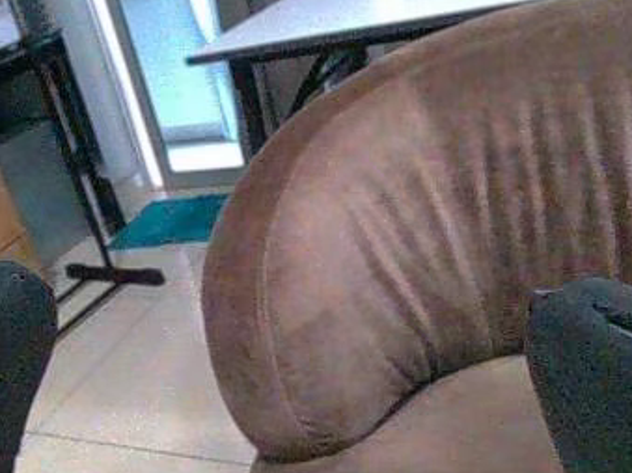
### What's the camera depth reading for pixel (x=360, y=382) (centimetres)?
81.7 cm

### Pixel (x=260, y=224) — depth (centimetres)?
79.5 cm

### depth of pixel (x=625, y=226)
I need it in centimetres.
84.3 cm

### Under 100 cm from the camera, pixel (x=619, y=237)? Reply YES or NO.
YES

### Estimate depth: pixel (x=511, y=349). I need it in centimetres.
91.2 cm

